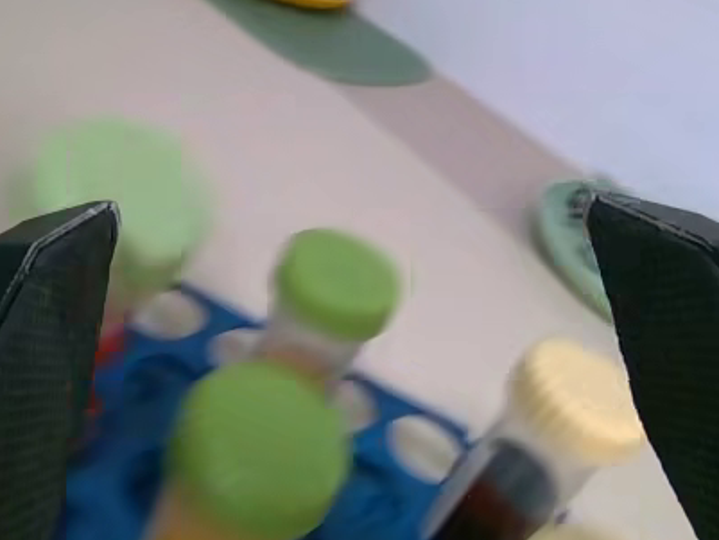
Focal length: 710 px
From this photo, how wide is the green cap seen at <257, 456>? No need to be exact. Don't use digits. -> Three centimetres.
Looking at this photo, what's the depth of the green cap seen at <257, 456>? No need to be exact. Don't use digits. -> Thirteen centimetres.
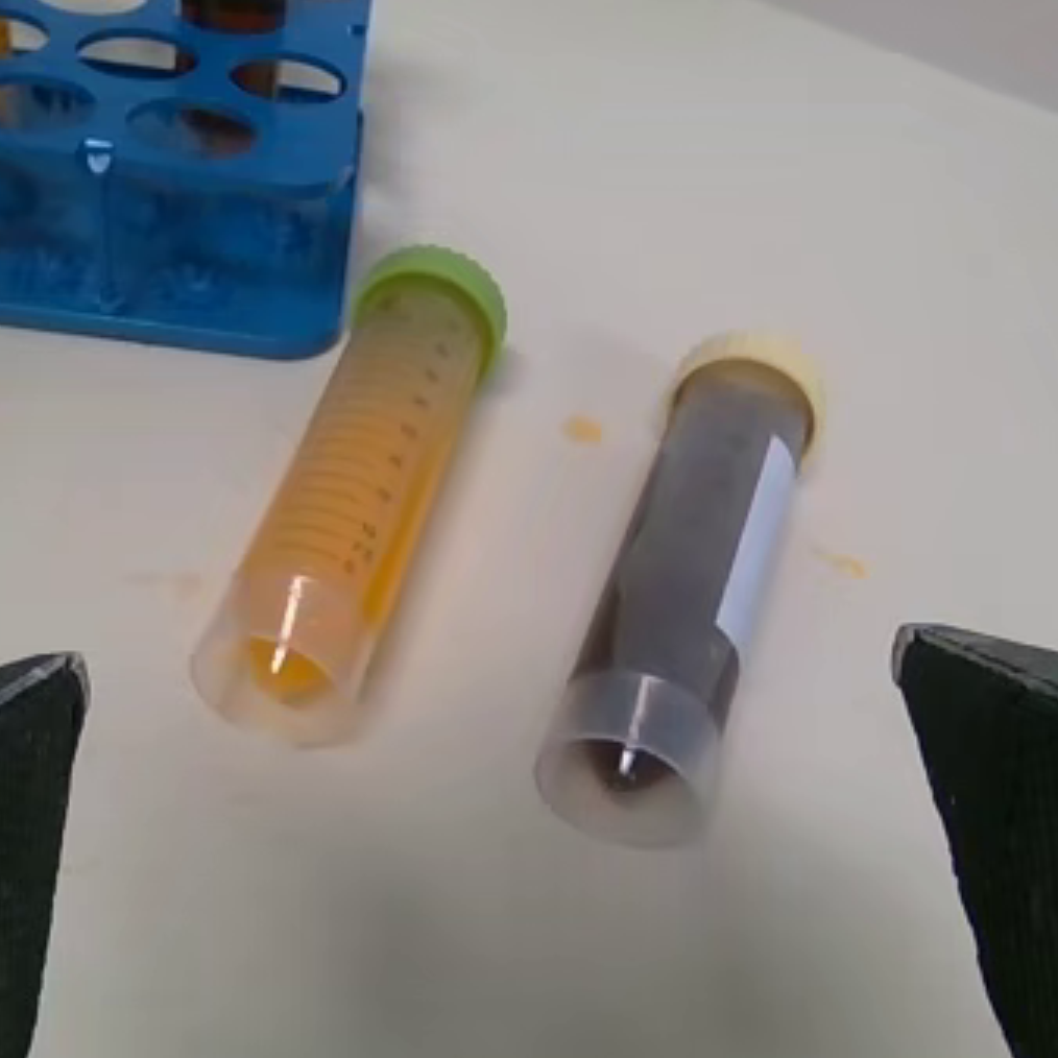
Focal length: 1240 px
From this photo, how wide is the yellow test tube seen at <292, 636>? No need to be exact. Don't use digits. -> Three centimetres.
Looking at this photo, what's the depth of the yellow test tube seen at <292, 636>? No need to be exact. Don't use digits. -> Twenty centimetres.
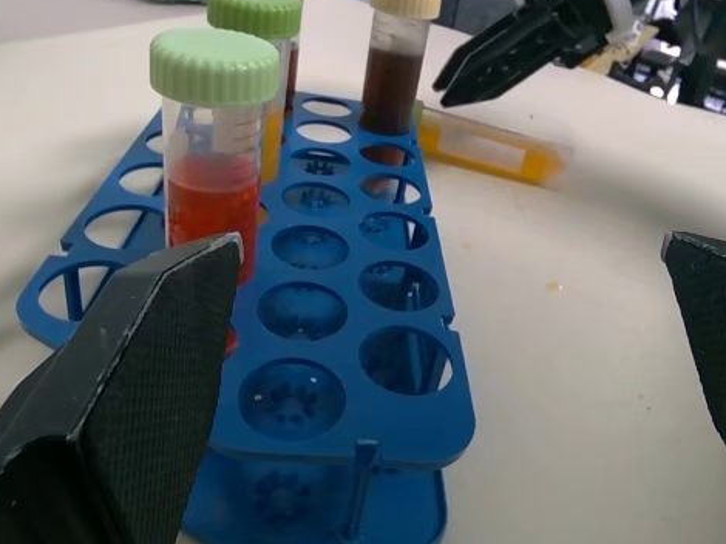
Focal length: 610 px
Looking at this photo, what's the depth of the green cap seen at <203, 67>? No need to be exact. Don't use digits. -> Fifteen centimetres.
